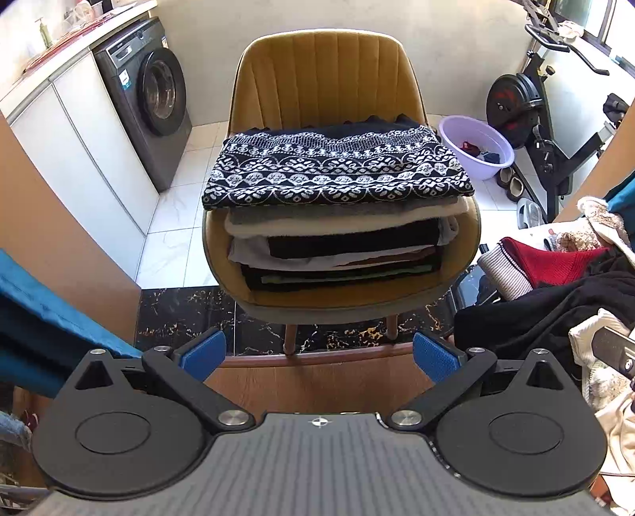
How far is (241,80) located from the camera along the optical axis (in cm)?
56.9

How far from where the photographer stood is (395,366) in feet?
3.066

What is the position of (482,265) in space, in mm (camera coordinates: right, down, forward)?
(344, 6, 554)

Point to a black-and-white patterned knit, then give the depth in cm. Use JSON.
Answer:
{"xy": [338, 170], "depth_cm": 50.4}

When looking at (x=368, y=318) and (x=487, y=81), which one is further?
(x=487, y=81)

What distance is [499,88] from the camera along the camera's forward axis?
1.308 m

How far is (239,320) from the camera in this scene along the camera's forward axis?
3.354 feet

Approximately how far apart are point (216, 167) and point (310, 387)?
0.722 meters

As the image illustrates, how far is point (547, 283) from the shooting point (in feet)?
1.601

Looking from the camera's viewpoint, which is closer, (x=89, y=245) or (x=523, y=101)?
(x=89, y=245)

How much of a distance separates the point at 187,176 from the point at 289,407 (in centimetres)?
121.8

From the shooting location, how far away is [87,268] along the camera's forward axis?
72.7cm

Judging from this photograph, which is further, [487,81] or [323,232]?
[487,81]

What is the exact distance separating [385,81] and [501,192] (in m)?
1.139

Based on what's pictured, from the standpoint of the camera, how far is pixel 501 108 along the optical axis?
52.45 inches

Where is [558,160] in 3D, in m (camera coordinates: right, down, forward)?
(1.165, -0.495, 1.018)

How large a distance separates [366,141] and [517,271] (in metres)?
0.423

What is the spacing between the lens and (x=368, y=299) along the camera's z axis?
59.9 centimetres
